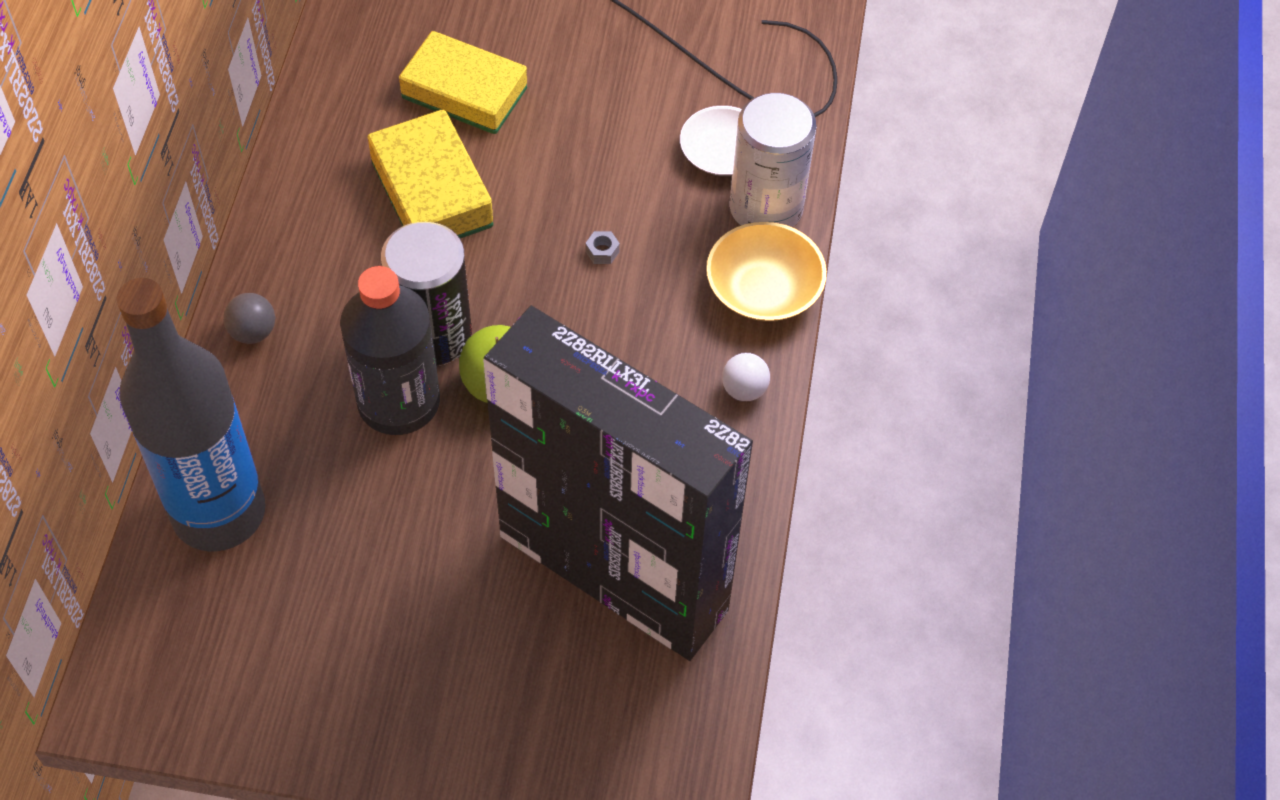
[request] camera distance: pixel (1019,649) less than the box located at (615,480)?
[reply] no
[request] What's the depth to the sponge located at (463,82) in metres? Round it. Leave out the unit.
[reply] 1.7
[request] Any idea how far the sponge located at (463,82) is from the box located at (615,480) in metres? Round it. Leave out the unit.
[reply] 0.6
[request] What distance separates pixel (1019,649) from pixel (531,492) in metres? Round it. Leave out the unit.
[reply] 1.0
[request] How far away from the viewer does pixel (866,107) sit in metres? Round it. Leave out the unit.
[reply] 2.8
